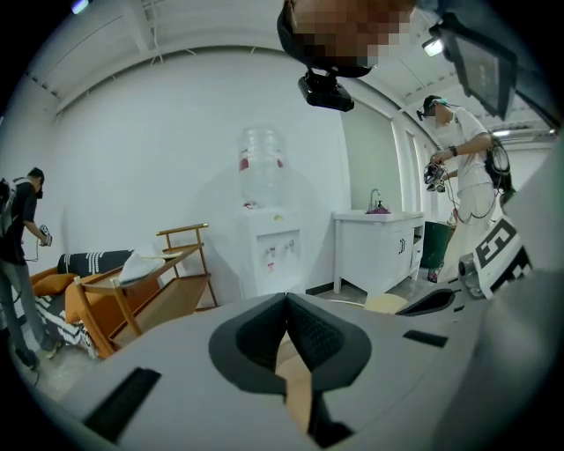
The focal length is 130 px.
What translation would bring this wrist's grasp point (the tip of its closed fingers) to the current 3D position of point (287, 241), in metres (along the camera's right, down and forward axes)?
(0.018, 0.025, 0.560)

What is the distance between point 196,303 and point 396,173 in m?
2.786

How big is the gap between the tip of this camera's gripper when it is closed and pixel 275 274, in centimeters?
58.9

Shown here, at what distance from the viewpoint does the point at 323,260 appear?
120.7 cm

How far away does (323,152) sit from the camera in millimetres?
1105

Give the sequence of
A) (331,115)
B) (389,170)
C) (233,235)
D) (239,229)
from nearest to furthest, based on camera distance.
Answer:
(239,229)
(233,235)
(331,115)
(389,170)

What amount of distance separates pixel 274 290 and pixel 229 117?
1.280 metres

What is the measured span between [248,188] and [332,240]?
925 mm

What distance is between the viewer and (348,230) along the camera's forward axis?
3.429 ft

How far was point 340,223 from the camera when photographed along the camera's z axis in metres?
1.126

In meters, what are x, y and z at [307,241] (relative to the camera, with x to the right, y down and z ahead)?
(0.213, 0.135, 1.138)

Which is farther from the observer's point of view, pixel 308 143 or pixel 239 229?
pixel 308 143

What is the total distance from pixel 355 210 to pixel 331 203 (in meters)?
0.387

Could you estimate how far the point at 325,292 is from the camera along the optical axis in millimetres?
1226

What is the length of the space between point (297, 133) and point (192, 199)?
101.4 centimetres

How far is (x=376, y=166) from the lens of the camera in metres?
1.461

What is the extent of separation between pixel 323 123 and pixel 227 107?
890 mm

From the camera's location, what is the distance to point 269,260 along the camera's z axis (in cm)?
64.3

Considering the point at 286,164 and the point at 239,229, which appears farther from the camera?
the point at 286,164

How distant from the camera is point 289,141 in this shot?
100.6 cm

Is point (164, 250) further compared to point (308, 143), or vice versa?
point (308, 143)

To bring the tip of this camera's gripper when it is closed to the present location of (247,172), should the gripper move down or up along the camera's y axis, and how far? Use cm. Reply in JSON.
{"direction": "up", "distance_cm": 32.2}

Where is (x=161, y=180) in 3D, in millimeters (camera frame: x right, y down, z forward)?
(-911, -350, 768)

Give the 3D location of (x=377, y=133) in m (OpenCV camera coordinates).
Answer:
(1.381, -1.354, 1.452)

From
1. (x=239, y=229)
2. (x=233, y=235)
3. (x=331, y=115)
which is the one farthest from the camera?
(x=331, y=115)

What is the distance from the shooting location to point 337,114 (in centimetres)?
111.6

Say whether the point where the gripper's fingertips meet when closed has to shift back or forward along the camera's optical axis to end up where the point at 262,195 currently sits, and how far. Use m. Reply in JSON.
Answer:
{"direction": "forward", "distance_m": 0.528}
